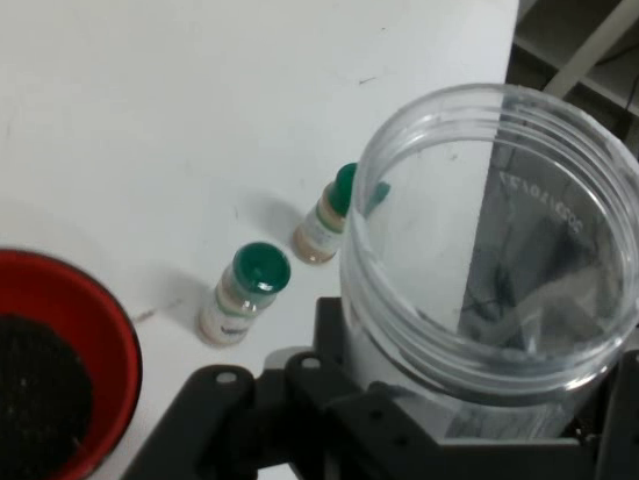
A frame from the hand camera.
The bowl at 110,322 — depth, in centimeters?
43.0 cm
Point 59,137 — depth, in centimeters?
53.8 cm
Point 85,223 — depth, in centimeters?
51.2 cm
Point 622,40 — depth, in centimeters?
134.4 cm
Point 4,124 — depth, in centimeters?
52.7 cm
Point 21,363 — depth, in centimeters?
42.8 cm
